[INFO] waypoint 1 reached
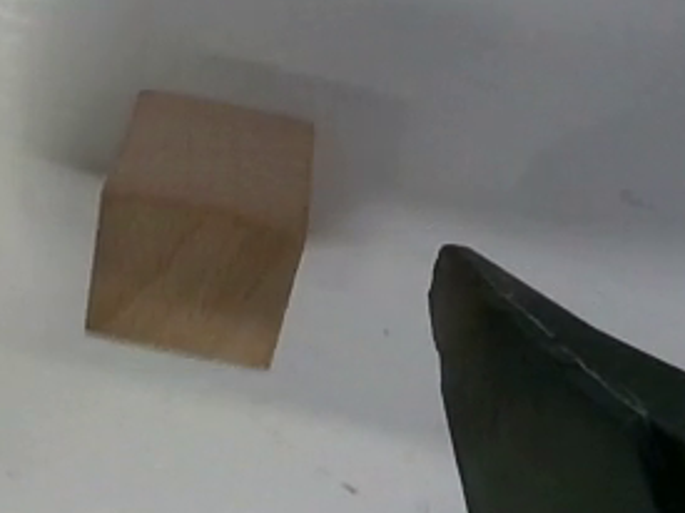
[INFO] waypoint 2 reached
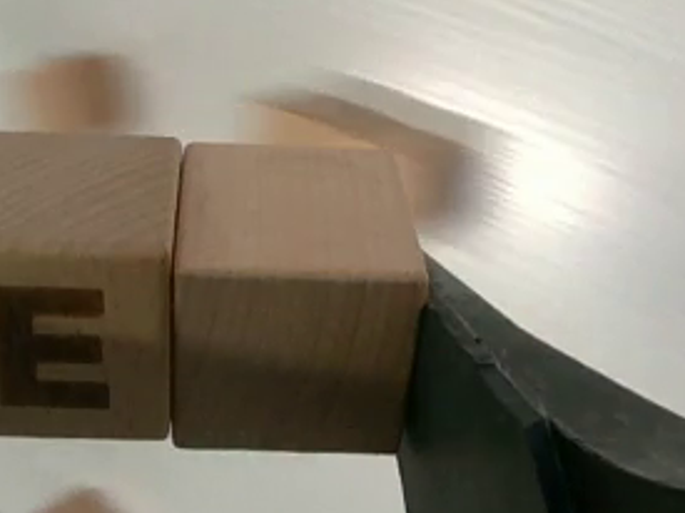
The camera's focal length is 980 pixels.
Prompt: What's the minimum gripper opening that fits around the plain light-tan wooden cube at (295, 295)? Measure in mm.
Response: From the image, the width of the plain light-tan wooden cube at (295, 295) is estimated at 30 millimeters.

